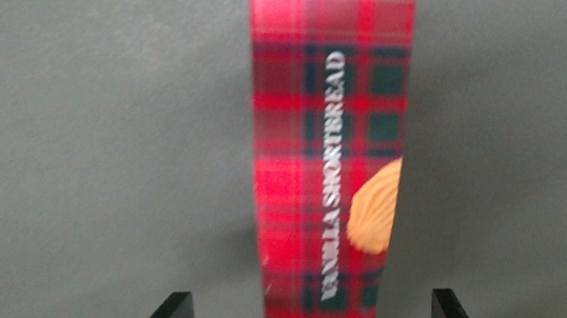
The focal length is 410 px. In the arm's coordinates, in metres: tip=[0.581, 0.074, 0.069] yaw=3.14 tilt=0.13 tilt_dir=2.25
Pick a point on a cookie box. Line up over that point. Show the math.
Cookie box: at (328, 210)
Where the gripper would land: (309, 293)
Error right in the picture ≈ 0.006 m
Error up in the picture ≈ 0.052 m
Picture right, in the arm's axes = (cos(yaw), sin(yaw)) = (cos(3.14), sin(3.14)) = (-1.000, 0.002)
Picture up, in the arm's axes = (-sin(yaw), cos(yaw)) = (-0.002, -1.000)
Move = error right × picture right + error up × picture up = 0.006 × (-1.000, 0.002) + 0.052 × (-0.002, -1.000) = (-0.006, -0.052) m
Goal = tip + move = (0.581, 0.074) + (-0.006, -0.052) = (0.575, 0.022) m
Distance to move = √((-0.006)² + (-0.052)²) = 0.052 m
Lined up already (within 0.02 m)? 0.052 ≥ 0.02, so no
